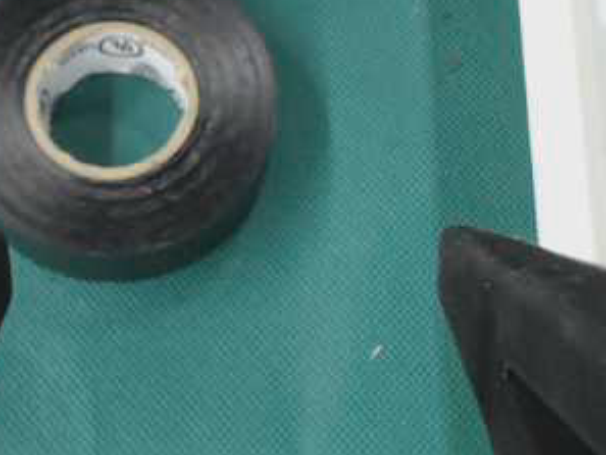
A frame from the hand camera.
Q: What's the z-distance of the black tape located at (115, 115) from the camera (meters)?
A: Roughly 0.30m
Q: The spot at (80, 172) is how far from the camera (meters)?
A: Roughly 0.27m
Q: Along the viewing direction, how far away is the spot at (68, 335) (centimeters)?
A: Roughly 28cm
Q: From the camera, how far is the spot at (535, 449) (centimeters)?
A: Roughly 13cm
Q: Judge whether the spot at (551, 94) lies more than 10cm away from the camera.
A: Yep
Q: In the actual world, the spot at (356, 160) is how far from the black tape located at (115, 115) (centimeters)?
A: Roughly 5cm
